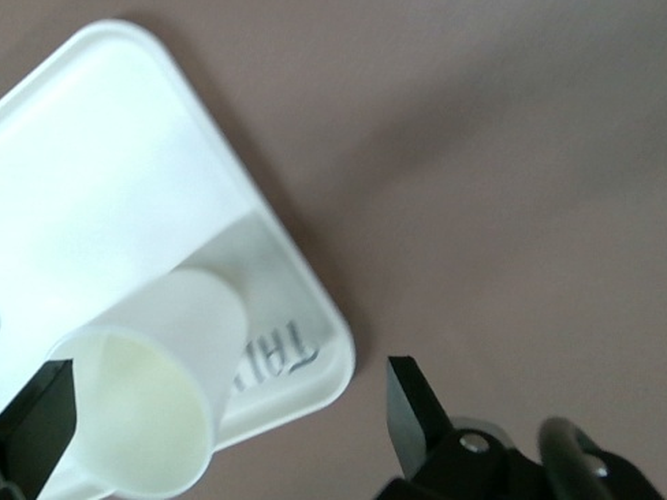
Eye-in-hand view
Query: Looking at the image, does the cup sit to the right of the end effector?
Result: Nope
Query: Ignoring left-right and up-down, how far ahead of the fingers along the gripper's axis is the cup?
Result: 4.7 cm
